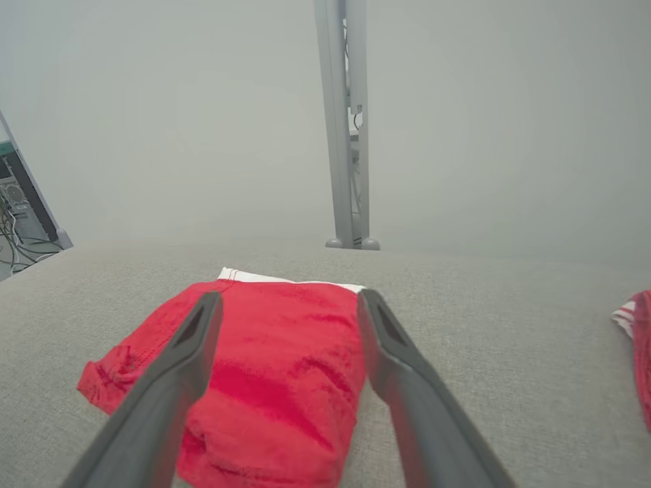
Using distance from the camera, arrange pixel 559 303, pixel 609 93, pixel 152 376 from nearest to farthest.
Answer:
pixel 152 376 < pixel 559 303 < pixel 609 93

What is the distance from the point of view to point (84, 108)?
77.4 cm

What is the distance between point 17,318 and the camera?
345 millimetres

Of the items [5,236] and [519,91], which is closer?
[519,91]

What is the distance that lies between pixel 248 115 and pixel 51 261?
45.1cm

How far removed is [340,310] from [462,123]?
0.485 metres

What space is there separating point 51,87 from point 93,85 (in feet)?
0.461

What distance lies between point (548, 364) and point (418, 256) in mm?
188

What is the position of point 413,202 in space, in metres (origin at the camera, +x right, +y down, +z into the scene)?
(0.168, -0.079, 0.678)

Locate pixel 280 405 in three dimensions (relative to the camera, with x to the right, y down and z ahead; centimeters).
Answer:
(-2.3, 8.4, 16.6)

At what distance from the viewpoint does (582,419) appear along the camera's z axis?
0.661ft

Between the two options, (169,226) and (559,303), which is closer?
(559,303)

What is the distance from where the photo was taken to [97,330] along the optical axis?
0.309 meters

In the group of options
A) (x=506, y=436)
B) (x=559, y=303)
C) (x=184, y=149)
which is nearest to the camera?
(x=506, y=436)

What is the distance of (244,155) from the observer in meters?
0.724

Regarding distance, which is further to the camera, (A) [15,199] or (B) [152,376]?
(A) [15,199]

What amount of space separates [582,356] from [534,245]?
17.59 inches

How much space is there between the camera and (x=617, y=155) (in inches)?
21.43

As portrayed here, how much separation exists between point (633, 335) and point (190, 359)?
1.017 ft

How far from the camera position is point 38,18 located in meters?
0.692

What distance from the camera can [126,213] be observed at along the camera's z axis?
0.900m

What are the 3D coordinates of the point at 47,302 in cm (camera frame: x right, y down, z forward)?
(-34.6, 7.2, 37.2)

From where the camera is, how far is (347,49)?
0.595m
